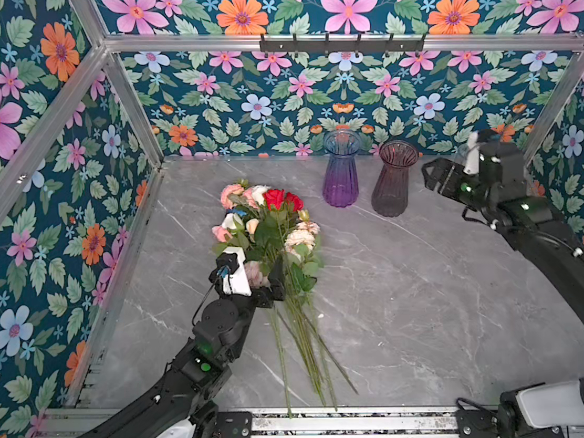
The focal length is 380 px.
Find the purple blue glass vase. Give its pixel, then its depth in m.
(340, 175), 0.998 m
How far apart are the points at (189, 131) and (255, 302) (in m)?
0.67
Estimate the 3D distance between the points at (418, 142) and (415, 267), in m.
0.43
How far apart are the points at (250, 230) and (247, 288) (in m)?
0.30
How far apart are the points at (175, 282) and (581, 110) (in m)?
1.13
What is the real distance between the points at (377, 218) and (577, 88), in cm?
63.0
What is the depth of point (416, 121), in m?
1.16
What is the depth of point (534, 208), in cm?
56.9
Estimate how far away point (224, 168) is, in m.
1.21
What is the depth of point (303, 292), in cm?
92.5
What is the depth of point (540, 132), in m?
1.16
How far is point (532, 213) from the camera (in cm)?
56.4
